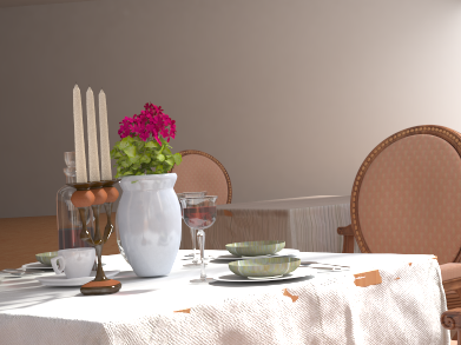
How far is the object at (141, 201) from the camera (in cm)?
180.9
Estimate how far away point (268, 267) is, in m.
1.67
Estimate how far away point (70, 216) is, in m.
1.81
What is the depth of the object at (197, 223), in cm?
193.4
